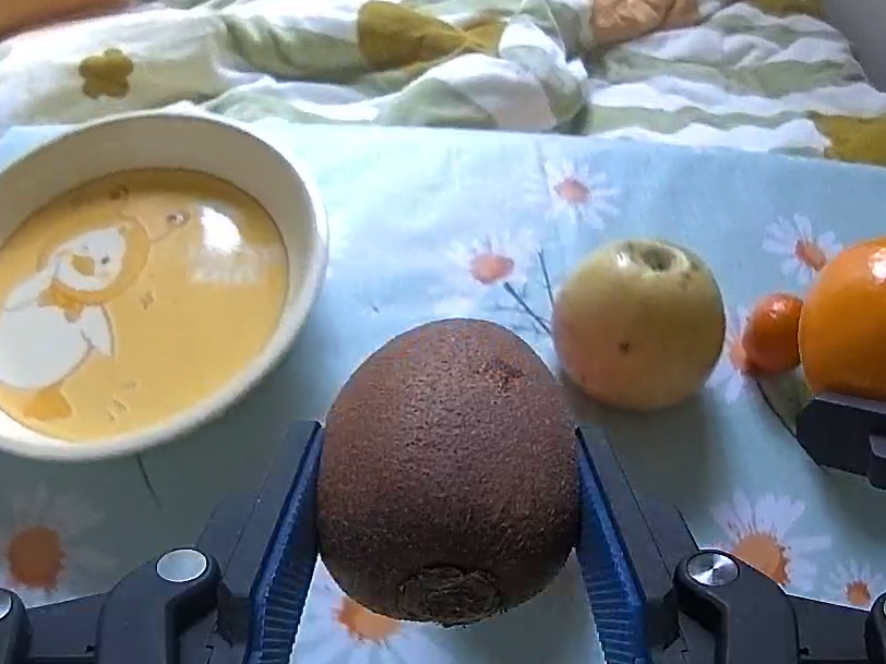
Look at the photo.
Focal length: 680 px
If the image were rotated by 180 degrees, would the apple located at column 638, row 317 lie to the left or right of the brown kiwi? left
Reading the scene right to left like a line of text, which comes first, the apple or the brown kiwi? the apple
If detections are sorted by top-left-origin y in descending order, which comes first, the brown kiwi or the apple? the brown kiwi
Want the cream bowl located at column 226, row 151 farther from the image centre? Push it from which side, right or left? right
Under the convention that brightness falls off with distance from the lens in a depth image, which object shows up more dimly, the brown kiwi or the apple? the apple
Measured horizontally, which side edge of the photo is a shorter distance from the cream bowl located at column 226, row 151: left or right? left
